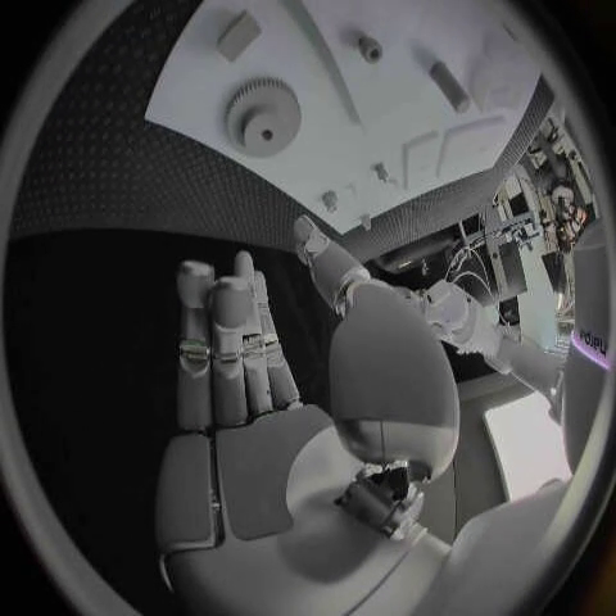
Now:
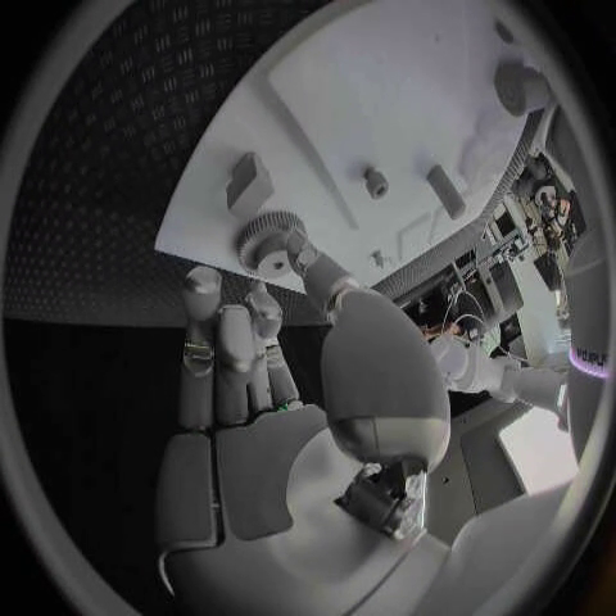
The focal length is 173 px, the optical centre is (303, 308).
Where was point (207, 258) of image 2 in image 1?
[194, 130]
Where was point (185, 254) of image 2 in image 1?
[173, 126]
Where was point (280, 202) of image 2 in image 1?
[272, 68]
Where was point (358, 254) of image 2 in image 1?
[360, 163]
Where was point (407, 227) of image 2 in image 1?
[413, 141]
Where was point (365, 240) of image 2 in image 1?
[366, 142]
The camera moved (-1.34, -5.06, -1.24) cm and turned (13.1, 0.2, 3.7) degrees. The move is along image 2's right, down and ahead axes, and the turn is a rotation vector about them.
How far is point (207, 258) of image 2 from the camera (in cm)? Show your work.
Match in image 1: (194, 130)
Lens distortion: too large to triangulate
Depth ≈ 13.0 cm
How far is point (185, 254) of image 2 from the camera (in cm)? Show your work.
Match in image 1: (173, 126)
Lens distortion: too large to triangulate
Depth ≈ 11.6 cm
